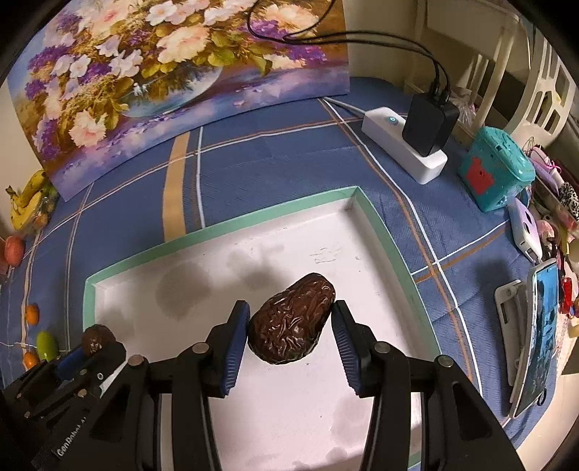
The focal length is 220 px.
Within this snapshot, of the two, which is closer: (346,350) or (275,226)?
(346,350)

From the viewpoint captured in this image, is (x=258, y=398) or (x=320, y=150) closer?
(x=258, y=398)

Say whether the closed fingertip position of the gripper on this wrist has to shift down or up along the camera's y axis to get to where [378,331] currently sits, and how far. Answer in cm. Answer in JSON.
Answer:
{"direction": "down", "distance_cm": 2.8}

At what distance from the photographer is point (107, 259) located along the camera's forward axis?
7.91 inches

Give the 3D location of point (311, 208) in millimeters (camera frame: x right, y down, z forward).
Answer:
(20, -35, 187)

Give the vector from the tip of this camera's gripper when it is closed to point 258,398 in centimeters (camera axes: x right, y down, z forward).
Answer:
(-2.4, 7.7, 1.0)

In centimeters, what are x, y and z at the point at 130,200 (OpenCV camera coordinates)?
(-20.8, -6.3, 23.4)

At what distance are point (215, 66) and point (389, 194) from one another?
289 mm

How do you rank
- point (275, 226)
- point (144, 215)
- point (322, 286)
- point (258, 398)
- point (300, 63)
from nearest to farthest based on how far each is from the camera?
1. point (322, 286)
2. point (258, 398)
3. point (275, 226)
4. point (144, 215)
5. point (300, 63)

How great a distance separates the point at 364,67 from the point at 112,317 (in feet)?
1.931

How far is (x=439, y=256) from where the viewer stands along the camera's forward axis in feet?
0.574

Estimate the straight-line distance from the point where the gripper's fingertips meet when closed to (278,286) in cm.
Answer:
4.9

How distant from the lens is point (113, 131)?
0.769 feet

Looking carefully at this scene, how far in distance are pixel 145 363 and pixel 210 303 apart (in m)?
0.114

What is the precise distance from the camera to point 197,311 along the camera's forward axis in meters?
0.172

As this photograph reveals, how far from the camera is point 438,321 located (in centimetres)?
15.2

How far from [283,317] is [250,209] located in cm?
13.3

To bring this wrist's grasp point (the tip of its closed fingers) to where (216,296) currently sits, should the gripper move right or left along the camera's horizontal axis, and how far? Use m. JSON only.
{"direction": "left", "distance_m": 0.062}

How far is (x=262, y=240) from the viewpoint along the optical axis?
195mm

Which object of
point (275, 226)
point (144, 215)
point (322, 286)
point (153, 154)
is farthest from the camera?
point (153, 154)

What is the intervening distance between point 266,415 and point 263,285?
0.106 meters

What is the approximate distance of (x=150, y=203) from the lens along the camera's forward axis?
225 mm

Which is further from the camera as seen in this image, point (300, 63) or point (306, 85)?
point (306, 85)

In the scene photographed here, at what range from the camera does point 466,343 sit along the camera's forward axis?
139 millimetres

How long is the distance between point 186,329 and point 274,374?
0.082m

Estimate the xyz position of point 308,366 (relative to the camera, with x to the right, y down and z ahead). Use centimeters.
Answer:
(1.5, 8.7, 14.8)

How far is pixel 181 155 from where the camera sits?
259 millimetres
